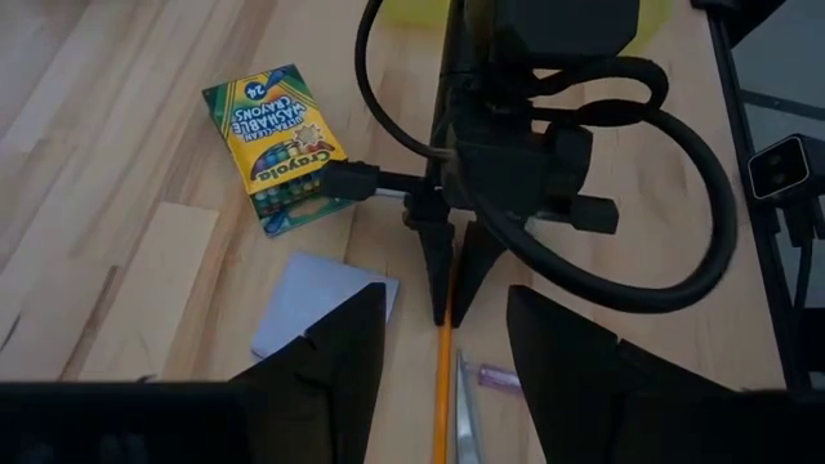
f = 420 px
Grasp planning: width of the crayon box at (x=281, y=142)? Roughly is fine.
About 7 centimeters

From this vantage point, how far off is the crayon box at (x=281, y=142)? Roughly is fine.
About 30 centimeters

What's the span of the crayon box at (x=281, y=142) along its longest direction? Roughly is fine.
About 12 centimeters

